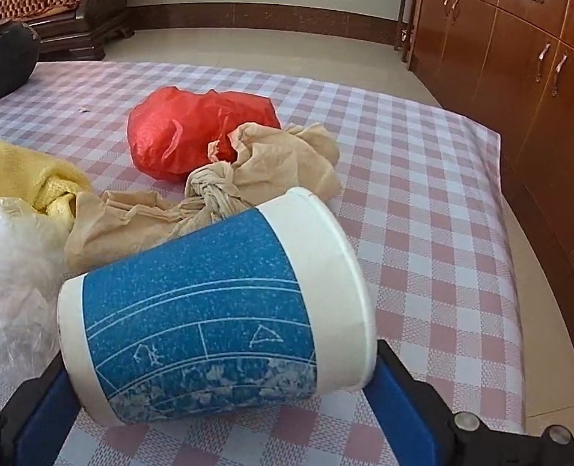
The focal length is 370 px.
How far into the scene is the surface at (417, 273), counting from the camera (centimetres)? Around 19.0 centimetres.
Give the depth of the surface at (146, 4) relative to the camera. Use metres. Depth: 2.081 metres.
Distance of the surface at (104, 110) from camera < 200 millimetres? No.
